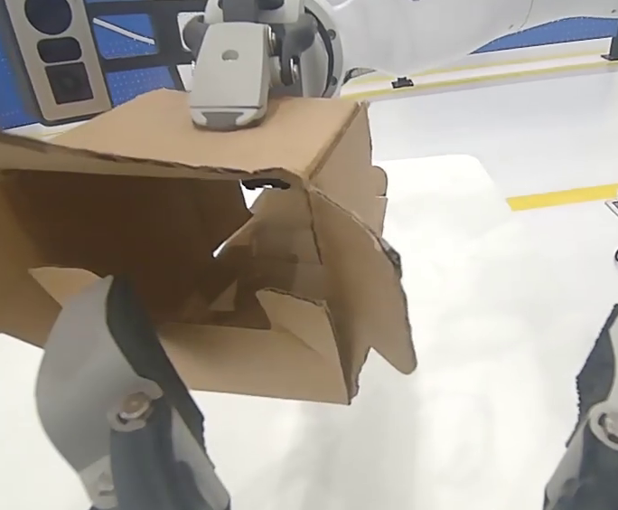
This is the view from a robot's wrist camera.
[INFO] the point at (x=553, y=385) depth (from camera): 0.287 m
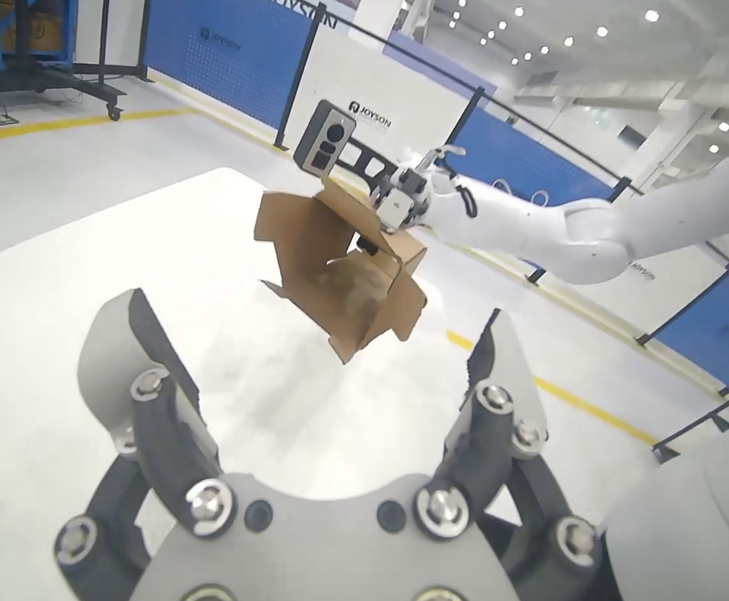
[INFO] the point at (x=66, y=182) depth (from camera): 1.231 m
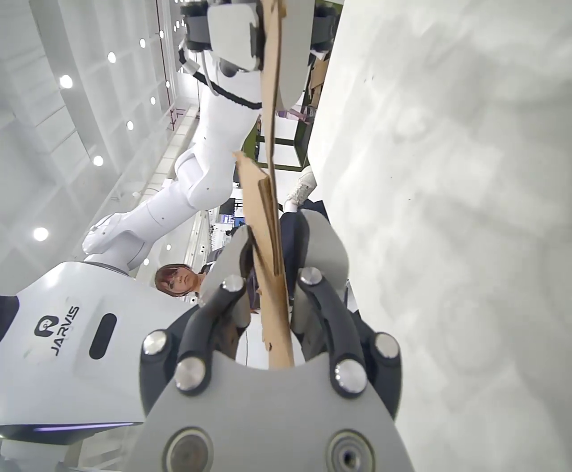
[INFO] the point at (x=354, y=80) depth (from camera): 0.348 m
